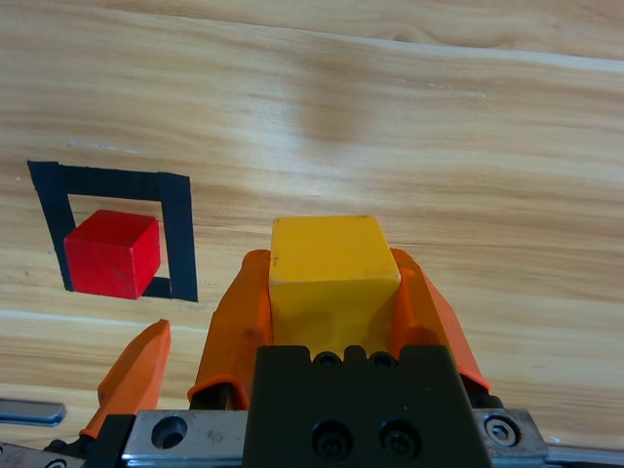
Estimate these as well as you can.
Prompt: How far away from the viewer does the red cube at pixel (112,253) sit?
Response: 22.2 centimeters

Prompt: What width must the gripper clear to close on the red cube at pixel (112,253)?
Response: 5.9 centimeters

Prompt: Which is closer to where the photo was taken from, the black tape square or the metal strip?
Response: The black tape square

